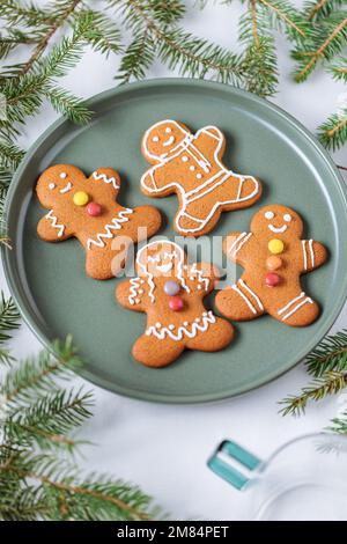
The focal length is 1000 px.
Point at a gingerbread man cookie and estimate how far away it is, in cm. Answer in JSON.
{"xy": [91, 215], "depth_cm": 71.5}
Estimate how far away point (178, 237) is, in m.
0.719
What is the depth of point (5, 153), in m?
0.717
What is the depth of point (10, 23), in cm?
75.3
